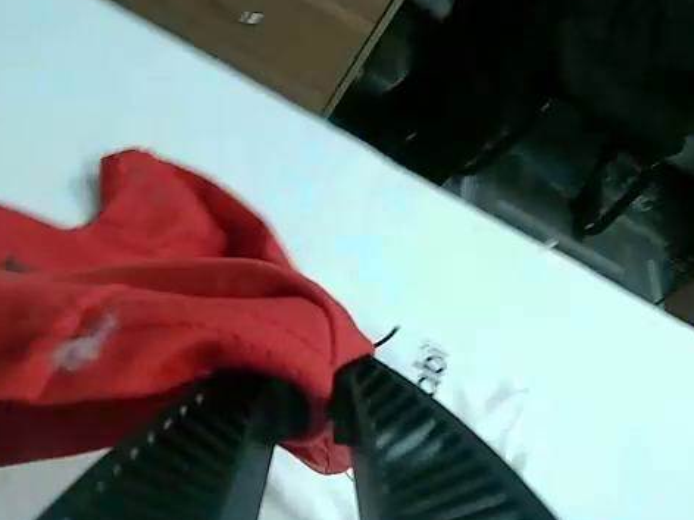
When you look at this picture and think about how far things are from the camera, which would you say is nearer, the surface at x=525, y=168 or the surface at x=61, y=41?
The surface at x=61, y=41.
When you look at this picture and think about how far things are from the camera, which would you say is nearer, the surface at x=546, y=149 or the surface at x=397, y=256?
The surface at x=397, y=256.
When you look at this picture and think about how far things are from the camera, which would you say is nearer, the surface at x=63, y=463 or the surface at x=443, y=344?
The surface at x=63, y=463.
Tell me how far into the scene the surface at x=269, y=113 sits, measured from the camera.
That's 49 centimetres.
Measure the straight-line distance from the surface at x=443, y=344 to the surface at x=63, y=463.
That's roughly 24 centimetres.
How far are the surface at x=61, y=41 and the surface at x=546, y=149 from each other?
Around 185 centimetres.
